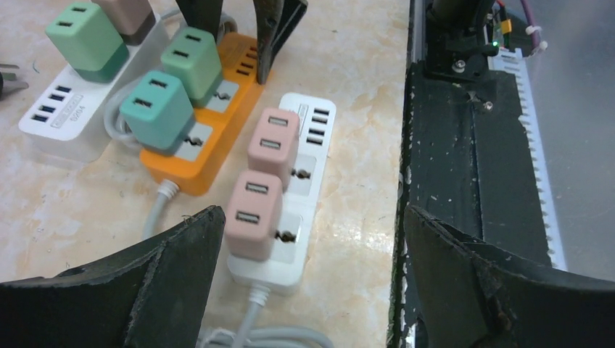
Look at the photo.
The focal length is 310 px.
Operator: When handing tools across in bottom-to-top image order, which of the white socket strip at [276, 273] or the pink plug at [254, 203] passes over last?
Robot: the pink plug
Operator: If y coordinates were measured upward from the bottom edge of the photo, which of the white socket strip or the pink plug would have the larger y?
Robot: the pink plug
